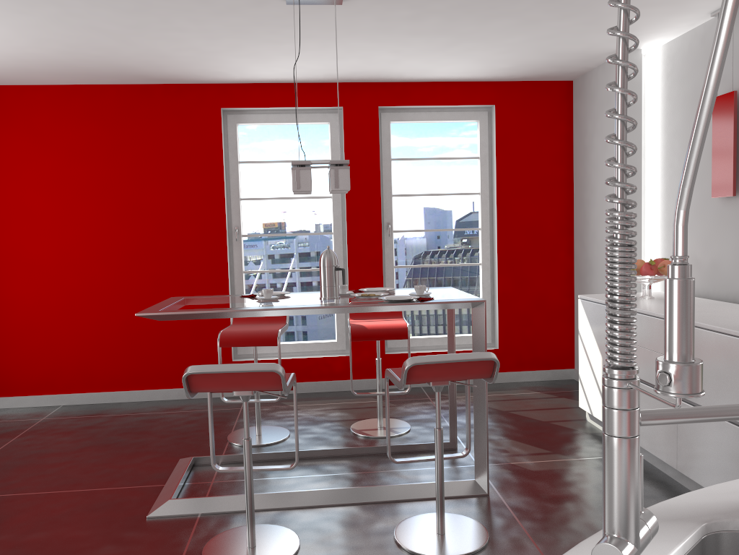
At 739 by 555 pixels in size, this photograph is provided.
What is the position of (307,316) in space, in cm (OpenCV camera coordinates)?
(-54, 34, 556)

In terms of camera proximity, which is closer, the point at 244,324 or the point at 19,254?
the point at 244,324

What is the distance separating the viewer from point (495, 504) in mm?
3156

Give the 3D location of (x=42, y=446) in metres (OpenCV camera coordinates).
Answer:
(-2.17, 1.12, 4.25)

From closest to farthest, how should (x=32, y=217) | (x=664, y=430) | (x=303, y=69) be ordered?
(x=664, y=430) → (x=303, y=69) → (x=32, y=217)

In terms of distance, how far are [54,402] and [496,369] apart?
13.6ft

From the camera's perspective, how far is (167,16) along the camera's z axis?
3.63 meters

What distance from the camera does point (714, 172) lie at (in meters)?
3.87

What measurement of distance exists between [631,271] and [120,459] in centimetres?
389

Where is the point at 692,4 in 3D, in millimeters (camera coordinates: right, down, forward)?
(1855, -1565, 3677)

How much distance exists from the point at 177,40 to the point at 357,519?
10.1ft

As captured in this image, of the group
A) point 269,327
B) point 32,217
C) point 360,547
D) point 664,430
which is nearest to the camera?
point 360,547

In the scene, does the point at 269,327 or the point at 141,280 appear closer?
the point at 269,327

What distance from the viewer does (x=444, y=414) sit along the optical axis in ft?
15.5

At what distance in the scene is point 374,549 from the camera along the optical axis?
108 inches

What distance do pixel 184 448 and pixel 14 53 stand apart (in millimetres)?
2833

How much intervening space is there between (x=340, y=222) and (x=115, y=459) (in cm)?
259

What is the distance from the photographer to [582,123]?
211 inches

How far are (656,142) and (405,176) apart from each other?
1.99m

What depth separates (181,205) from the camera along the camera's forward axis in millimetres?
5276

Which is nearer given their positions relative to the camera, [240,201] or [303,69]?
[303,69]

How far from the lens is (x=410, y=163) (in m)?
5.55

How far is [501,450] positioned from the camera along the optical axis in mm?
3910
